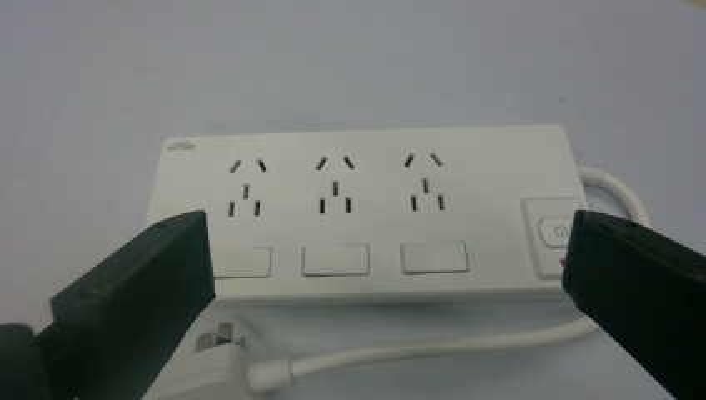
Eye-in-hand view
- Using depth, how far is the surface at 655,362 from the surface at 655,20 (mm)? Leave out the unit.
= 281
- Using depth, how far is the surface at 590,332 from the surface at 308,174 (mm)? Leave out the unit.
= 149
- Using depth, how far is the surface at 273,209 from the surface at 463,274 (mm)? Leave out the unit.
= 92
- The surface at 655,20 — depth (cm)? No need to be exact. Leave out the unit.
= 25
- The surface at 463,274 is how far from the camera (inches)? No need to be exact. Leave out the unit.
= 6
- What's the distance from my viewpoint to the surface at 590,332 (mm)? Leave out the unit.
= 161
